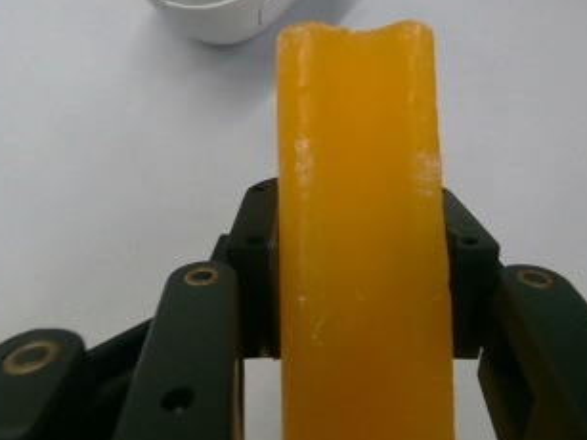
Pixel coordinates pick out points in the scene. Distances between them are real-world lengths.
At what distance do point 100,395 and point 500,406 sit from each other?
0.220ft

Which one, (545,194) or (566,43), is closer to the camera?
(545,194)

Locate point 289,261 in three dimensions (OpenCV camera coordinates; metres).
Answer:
(-0.001, 0.008, 0.080)

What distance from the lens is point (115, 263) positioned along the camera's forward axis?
216 mm

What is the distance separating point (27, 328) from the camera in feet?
0.683

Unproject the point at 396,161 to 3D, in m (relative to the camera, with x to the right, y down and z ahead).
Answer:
(0.020, -0.011, 0.081)

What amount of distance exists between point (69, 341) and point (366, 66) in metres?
0.073

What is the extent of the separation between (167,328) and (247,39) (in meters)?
0.223

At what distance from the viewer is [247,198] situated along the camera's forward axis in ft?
0.342

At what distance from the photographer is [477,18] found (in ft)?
0.815

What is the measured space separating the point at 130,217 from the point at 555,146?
9.34 inches

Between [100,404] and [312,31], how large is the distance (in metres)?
0.078

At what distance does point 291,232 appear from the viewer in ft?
0.265

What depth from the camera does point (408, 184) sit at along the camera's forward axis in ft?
0.264

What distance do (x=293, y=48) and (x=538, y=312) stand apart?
6.8 centimetres

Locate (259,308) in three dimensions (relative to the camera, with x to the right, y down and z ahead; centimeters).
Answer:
(-0.7, 1.8, 8.4)

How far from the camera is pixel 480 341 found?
83 millimetres

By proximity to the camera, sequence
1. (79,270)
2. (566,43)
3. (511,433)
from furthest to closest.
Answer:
1. (566,43)
2. (79,270)
3. (511,433)

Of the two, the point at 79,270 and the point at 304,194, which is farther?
the point at 79,270

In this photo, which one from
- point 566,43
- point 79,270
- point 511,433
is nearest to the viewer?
point 511,433

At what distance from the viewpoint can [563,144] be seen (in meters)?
0.227

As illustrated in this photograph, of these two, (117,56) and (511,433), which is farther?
(117,56)

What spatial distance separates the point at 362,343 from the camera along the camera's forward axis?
76 mm
